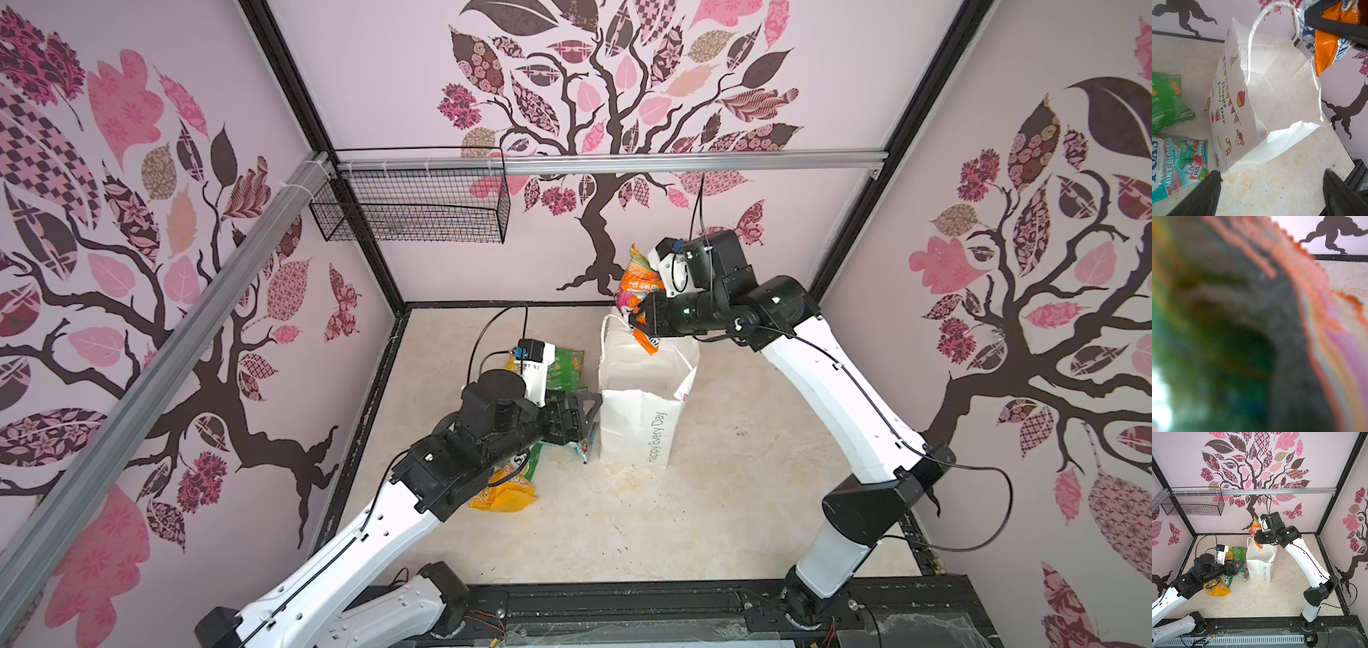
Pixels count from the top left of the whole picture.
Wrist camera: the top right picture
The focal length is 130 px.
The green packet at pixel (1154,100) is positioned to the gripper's left.
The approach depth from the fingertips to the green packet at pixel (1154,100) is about 8.4 in.
